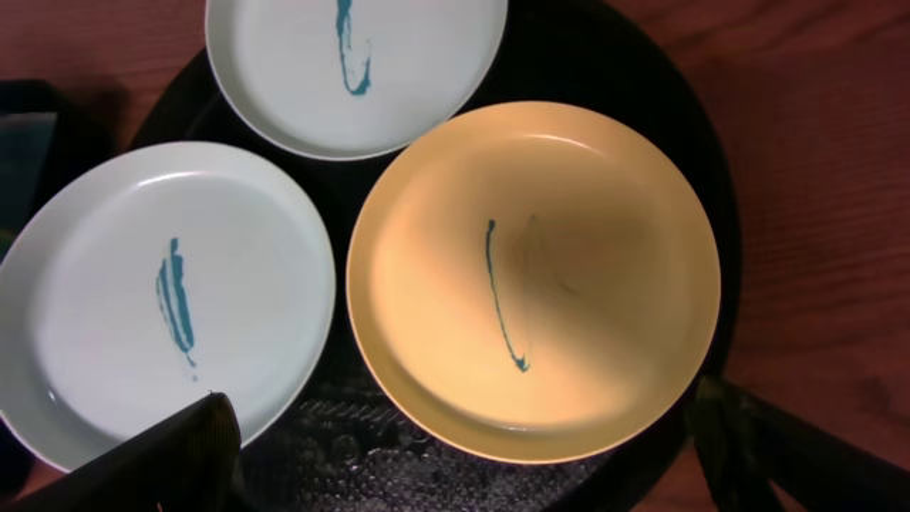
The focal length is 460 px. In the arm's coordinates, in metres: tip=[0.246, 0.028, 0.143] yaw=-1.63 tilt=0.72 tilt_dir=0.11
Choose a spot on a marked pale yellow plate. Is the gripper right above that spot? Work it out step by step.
Marked pale yellow plate: pixel (533, 278)
Where the gripper would land: (494, 400)
Gap right in the picture: about 0.023 m
Gap up in the picture: about 0.062 m
Picture right, in the arm's axes = (cos(yaw), sin(yaw)) = (cos(-1.63), sin(-1.63)) = (-0.059, -0.998)
Picture up, in the arm's axes = (-sin(yaw), cos(yaw)) = (0.998, -0.059)
Move = gap right * picture right + gap up * picture up = 0.023 * (-0.059, -0.998) + 0.062 * (0.998, -0.059) = (0.061, -0.027) m
Target = tip + move = (0.246, 0.028) + (0.061, -0.027) = (0.307, 0.001) m
Length of the move = sqrt(0.061^2 + (-0.027)^2) = 0.067 m
Lined up (within 0.02 m)? 0.067 >= 0.02, so no
